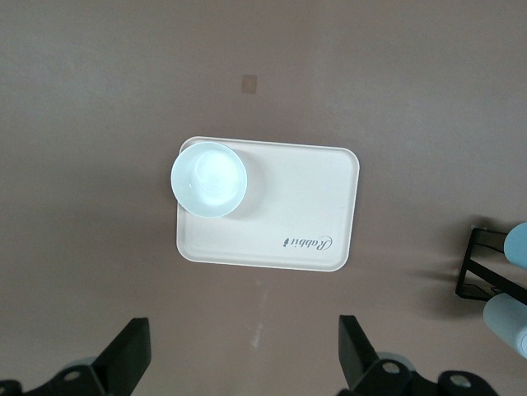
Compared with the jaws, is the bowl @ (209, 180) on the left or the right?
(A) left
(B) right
(A) left
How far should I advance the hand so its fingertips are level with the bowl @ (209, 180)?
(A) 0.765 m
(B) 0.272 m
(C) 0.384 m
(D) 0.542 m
(C) 0.384 m
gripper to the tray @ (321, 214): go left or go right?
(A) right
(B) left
(A) right
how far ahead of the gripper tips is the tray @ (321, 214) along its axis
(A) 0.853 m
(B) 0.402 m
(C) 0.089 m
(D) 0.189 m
(B) 0.402 m
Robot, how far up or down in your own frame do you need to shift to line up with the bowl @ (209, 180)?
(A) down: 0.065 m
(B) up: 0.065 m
(B) up: 0.065 m
